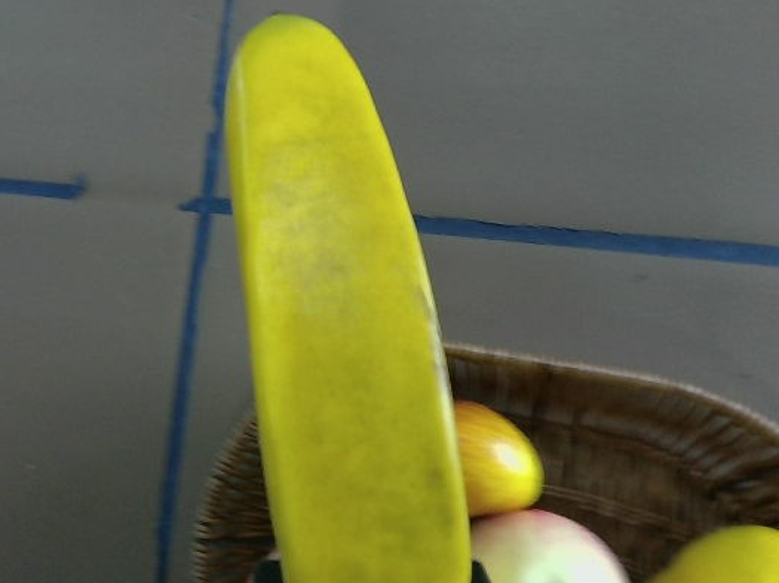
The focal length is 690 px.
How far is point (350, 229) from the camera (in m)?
0.128
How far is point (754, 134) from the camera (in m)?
0.347
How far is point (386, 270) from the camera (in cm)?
12.6
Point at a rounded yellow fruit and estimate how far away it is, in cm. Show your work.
Location: (503, 473)
Edge pixels: (494, 412), (508, 510)
Apparent size = √((508 - 494)² + (510 - 412)²) = 99 px
Physical size ≈ 4.3 cm
Distance from the camera = focal length · physical size / apparent size = 690 · 4.3 / 99 = 30.0 cm
